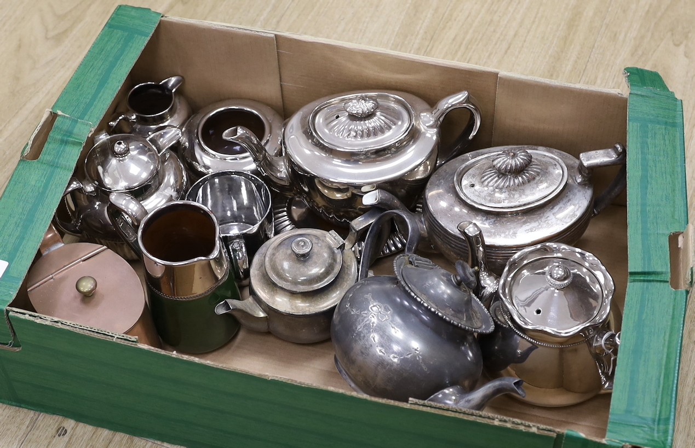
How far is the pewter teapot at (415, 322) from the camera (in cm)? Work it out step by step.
Opposite edges: (399, 210), (399, 401)
Actual span: about 17.0 cm
Apparent span = 401 - 210 = 191 px
Focal length: about 780 px
Depth = focal length * actual span / apparent span = 780 * 17.0 / 191 = 69.4 cm
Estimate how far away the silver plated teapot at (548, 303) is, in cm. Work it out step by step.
Opposite edges: (546, 242), (546, 407)
Actual span: about 15.2 cm
Apparent span = 407 - 242 = 165 px
Depth = focal length * actual span / apparent span = 780 * 15.2 / 165 = 71.9 cm
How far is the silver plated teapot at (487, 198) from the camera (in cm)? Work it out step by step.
Opposite edges: (363, 201), (625, 150)
Actual span: about 27.3 cm
Apparent span = sqrt((625 - 363)^2 + (201 - 150)^2) = 267 px
Depth = focal length * actual span / apparent span = 780 * 27.3 / 267 = 79.8 cm
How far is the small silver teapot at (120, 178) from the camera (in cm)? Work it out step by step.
Opposite edges: (174, 126), (105, 245)
Actual span: about 15.0 cm
Apparent span = sqrt((174 - 105)^2 + (245 - 126)^2) = 138 px
Depth = focal length * actual span / apparent span = 780 * 15.0 / 138 = 84.8 cm
